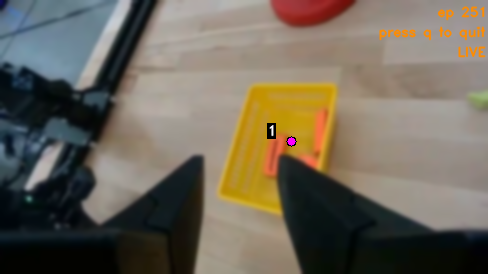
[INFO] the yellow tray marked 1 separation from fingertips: 30 cm
